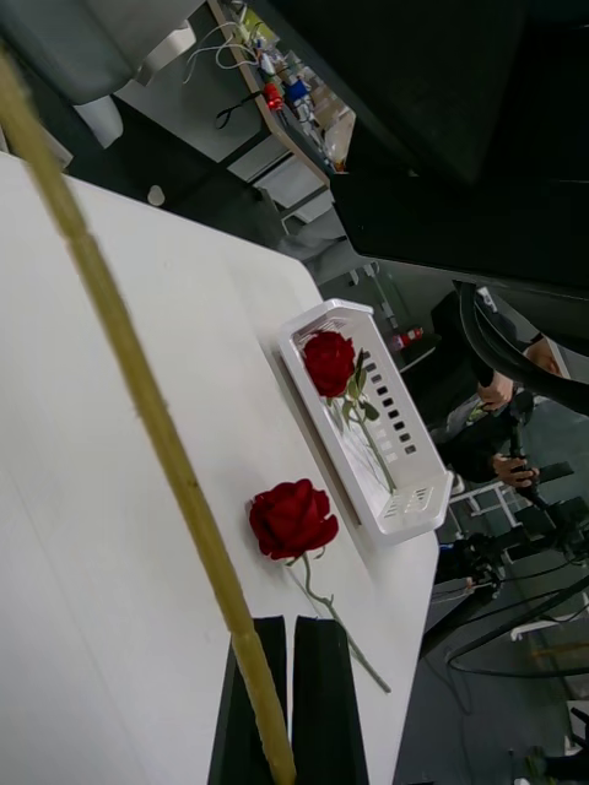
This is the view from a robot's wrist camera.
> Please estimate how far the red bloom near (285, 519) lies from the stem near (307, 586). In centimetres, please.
Best guess: 10.6 cm.
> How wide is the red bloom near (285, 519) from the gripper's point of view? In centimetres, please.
Approximately 8.4 cm.
